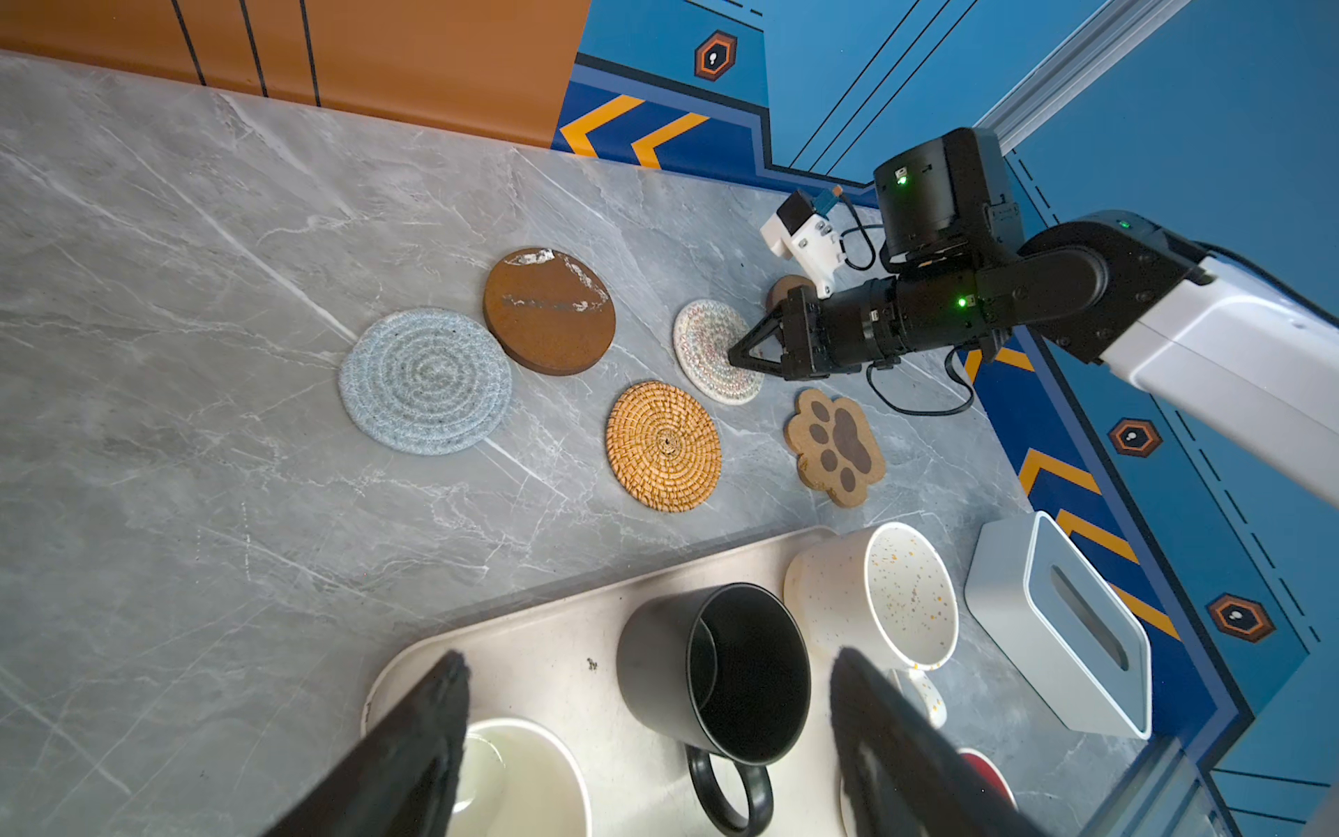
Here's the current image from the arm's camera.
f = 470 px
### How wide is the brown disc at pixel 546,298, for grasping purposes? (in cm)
Around 10.7 centimetres

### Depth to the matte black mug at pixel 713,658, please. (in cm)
Around 33.8 centimetres

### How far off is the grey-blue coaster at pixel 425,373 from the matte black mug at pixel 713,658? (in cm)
Around 27.8 centimetres

